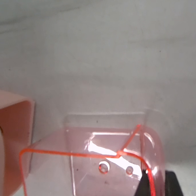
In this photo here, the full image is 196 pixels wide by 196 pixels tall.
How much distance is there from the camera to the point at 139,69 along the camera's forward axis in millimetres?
98

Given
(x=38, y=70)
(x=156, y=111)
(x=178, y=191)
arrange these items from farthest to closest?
(x=38, y=70), (x=156, y=111), (x=178, y=191)

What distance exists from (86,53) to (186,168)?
7.9 cm

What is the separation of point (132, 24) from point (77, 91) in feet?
0.149

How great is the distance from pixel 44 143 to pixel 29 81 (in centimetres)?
3.5

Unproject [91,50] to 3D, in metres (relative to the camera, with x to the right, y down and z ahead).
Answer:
(-0.003, -0.023, 0.106)

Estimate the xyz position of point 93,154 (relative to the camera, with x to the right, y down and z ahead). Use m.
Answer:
(-0.001, 0.029, 0.119)

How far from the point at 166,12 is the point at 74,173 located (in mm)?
101

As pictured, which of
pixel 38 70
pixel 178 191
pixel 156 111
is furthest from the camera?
pixel 38 70

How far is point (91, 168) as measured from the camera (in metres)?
0.125

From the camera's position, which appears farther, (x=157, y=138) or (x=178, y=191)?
(x=157, y=138)

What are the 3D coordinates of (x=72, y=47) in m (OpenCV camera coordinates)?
(-0.012, -0.025, 0.110)

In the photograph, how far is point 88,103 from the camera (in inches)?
4.50

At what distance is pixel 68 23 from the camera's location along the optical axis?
10.7 centimetres

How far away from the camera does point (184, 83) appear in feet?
0.295

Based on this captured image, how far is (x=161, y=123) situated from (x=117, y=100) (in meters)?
0.026

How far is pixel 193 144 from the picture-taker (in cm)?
9.6

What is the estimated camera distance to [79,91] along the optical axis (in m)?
0.114

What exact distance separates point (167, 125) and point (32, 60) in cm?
8.1

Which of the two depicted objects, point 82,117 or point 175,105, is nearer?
point 175,105

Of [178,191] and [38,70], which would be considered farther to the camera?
[38,70]

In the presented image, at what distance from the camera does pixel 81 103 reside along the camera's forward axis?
11.6 cm

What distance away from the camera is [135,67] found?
9.8 cm
